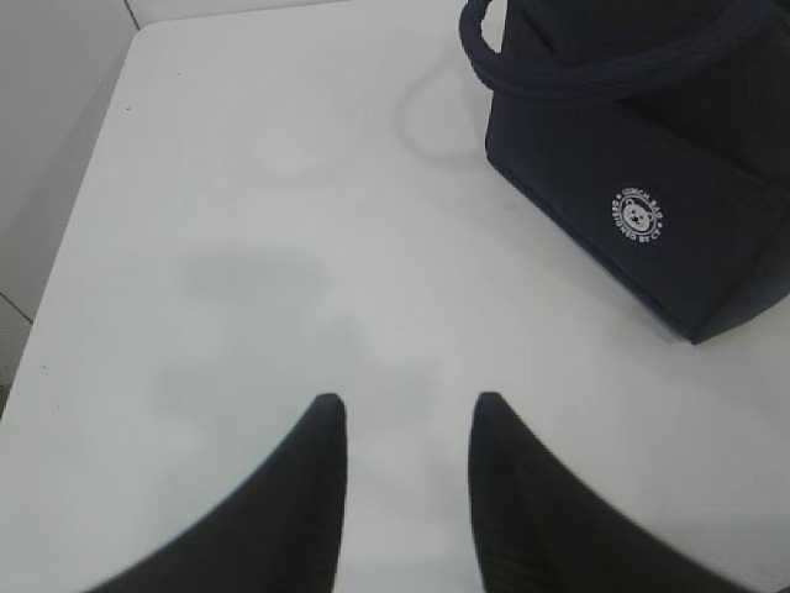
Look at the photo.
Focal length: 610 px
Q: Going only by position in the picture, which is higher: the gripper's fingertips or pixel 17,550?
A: The gripper's fingertips.
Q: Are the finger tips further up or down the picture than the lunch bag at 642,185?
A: Down.
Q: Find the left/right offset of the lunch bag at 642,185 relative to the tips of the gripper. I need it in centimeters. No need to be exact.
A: Right by 13 centimeters.
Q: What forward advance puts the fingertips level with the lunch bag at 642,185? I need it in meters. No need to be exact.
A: Approx. 0.24 meters.
